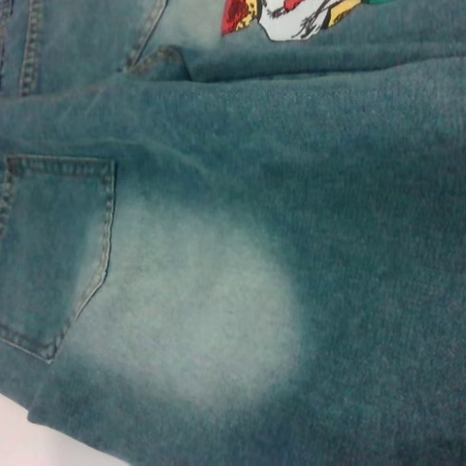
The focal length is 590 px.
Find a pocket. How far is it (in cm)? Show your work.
Location: (45, 243)
Opposite edges: (19, 347), (72, 159)
Apparent size = √((72 − 19)² + (347 − 159)²) = 195 px
Actual size ≈ 11.3 cm
Depth = focal length × actual size ÷ apparent size = 590 × 11.3 ÷ 195 = 34.2 cm
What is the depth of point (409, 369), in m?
0.212
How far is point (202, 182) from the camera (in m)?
0.279
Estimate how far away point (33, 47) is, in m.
0.395
